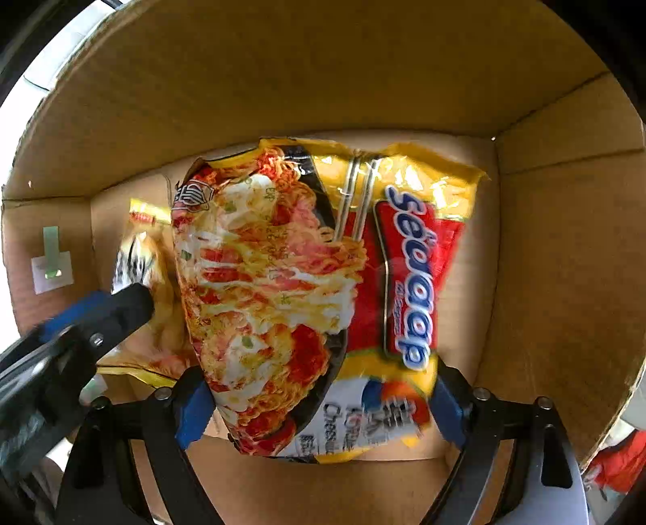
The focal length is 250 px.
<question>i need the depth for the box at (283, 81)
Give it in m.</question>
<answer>0.067</answer>
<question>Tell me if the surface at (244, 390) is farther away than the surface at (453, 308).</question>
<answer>no</answer>
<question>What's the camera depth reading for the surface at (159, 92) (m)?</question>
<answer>0.056</answer>
